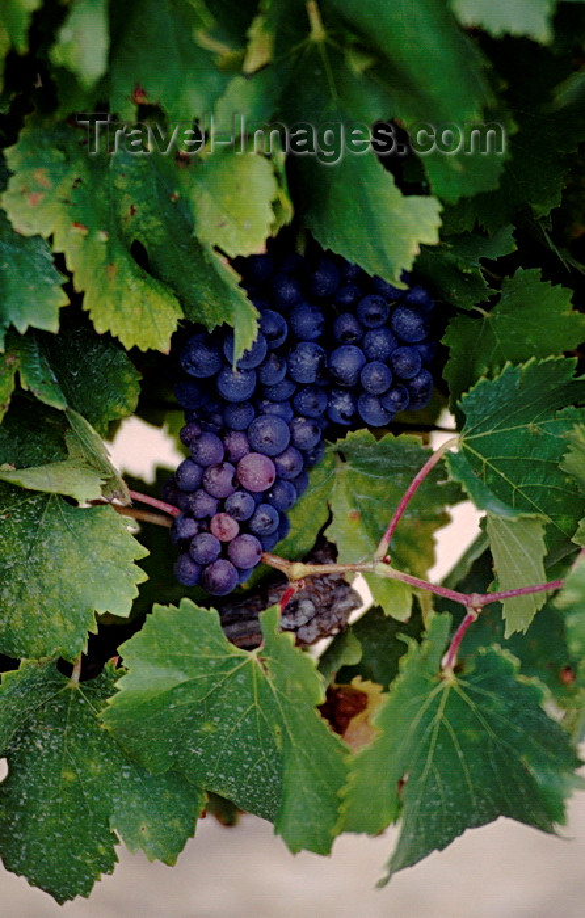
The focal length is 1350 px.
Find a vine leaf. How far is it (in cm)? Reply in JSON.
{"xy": [231, 720], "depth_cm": 50.0}
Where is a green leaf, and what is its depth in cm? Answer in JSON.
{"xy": [458, 753], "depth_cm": 47.9}
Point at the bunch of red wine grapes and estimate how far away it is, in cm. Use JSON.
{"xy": [285, 401], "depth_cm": 52.1}
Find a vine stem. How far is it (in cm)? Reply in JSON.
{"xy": [411, 495], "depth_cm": 52.1}
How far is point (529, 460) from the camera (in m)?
0.522
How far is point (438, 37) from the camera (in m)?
0.427
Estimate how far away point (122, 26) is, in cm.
43.3
